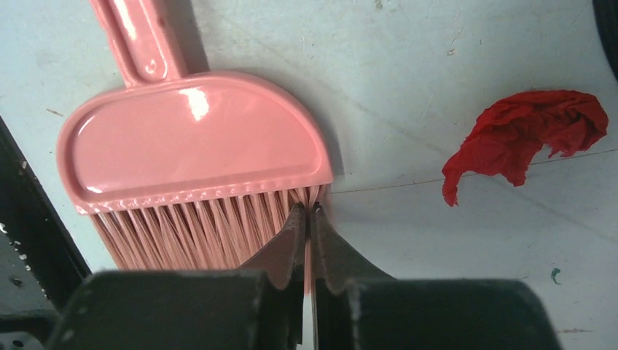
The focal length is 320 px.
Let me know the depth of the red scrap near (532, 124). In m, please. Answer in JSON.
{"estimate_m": 0.116}
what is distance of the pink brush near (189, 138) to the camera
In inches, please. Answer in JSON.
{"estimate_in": 5.3}
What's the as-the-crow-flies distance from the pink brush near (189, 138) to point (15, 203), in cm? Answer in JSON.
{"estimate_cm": 11.0}
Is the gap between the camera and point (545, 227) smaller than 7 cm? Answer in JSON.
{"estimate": false}
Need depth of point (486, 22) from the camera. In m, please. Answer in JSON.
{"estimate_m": 0.115}
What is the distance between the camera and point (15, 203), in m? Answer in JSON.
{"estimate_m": 0.162}
